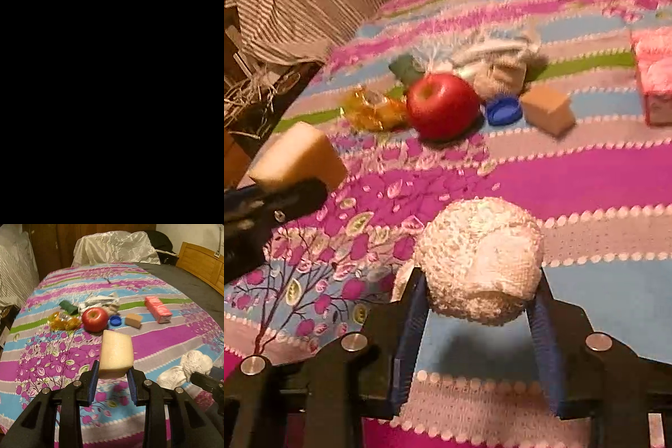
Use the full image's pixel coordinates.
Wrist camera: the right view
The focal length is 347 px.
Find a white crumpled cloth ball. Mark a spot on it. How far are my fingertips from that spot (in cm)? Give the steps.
Where the fingertips would meet: pixel (480, 284), depth ≈ 12.9 cm
White crumpled cloth ball: pixel (481, 258), depth ≈ 11.2 cm
Ahead = object depth − fingertip depth = 11.2 − 12.9 = -1.7 cm
Right of the fingertips ≈ 0.0 cm
Down from the fingertips ≈ -1.4 cm
Distance = √(ahead² + right² + down²) = √((-1.7)² + 0.0² + (-1.4)²) = 2.2 cm
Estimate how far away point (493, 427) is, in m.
0.17
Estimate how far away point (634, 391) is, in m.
0.06
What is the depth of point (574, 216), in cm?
25.0
